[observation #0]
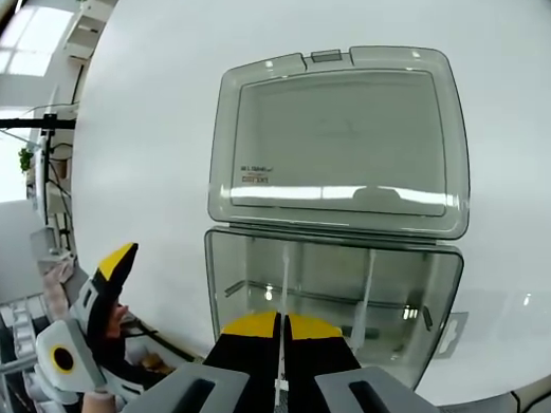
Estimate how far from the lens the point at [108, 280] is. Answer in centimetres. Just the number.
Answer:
15.1
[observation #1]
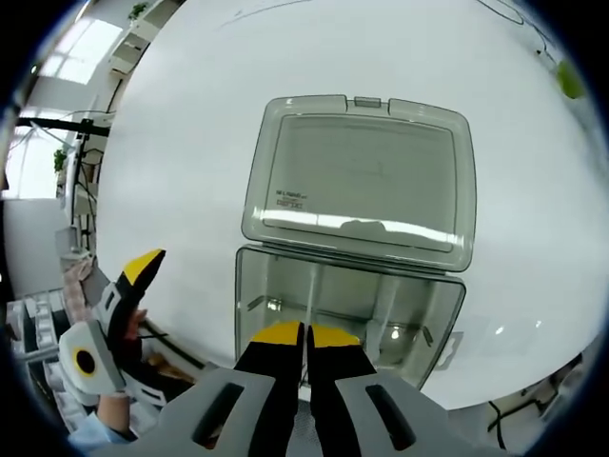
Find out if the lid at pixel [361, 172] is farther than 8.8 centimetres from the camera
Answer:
yes
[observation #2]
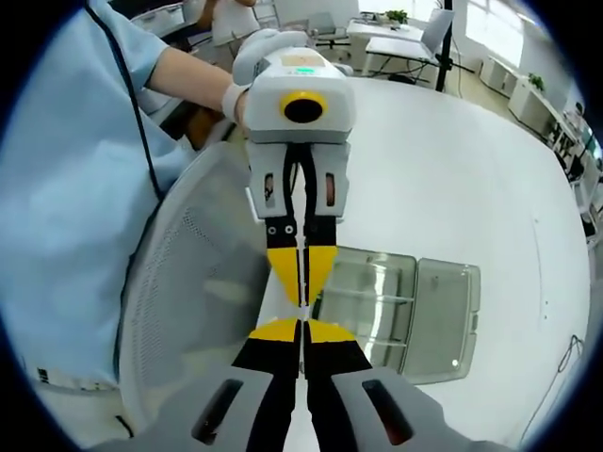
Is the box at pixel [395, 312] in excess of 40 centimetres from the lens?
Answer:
no
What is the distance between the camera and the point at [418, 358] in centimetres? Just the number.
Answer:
17.7
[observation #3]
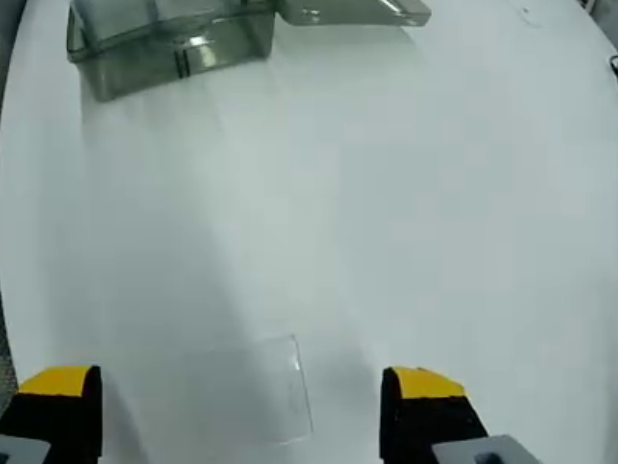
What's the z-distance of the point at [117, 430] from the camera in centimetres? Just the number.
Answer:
11.0
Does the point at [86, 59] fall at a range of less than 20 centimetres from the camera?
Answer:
yes
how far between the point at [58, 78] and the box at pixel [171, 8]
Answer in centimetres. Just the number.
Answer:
9.3
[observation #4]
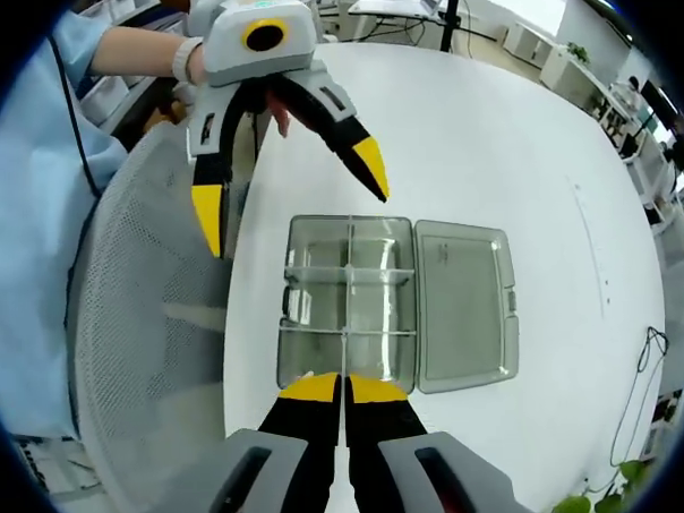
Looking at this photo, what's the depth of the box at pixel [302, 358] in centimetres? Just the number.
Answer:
22.3
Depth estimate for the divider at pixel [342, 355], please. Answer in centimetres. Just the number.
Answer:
22.2
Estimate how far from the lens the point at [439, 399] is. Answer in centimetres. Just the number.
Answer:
20.1
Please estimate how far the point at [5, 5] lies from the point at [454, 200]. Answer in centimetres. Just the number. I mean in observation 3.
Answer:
43.7
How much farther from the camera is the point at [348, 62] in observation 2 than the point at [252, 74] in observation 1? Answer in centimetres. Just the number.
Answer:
200.9
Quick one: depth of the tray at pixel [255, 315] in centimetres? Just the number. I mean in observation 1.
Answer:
17.2
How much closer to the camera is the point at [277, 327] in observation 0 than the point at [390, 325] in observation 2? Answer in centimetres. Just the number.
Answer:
13.7
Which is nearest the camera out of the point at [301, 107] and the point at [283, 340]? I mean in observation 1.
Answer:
point at [283, 340]
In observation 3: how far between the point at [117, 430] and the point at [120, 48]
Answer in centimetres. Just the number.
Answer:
18.5
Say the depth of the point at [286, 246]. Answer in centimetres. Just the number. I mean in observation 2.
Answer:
13.7
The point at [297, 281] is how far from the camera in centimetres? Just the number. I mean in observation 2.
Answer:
13.8
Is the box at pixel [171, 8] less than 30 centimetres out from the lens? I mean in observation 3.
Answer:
yes
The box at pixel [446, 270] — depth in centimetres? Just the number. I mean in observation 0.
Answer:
8.9
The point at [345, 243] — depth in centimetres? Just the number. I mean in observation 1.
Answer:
13.1
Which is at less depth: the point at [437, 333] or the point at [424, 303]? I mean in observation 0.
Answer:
point at [437, 333]
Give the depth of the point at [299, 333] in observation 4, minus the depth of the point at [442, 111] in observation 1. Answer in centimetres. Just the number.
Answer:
12.9
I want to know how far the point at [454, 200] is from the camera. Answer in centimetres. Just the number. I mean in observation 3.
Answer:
17.6
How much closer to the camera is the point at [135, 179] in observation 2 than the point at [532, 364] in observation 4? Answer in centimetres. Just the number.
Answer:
5.0
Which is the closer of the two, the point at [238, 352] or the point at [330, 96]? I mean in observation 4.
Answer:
point at [330, 96]
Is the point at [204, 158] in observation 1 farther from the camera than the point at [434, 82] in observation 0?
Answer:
yes
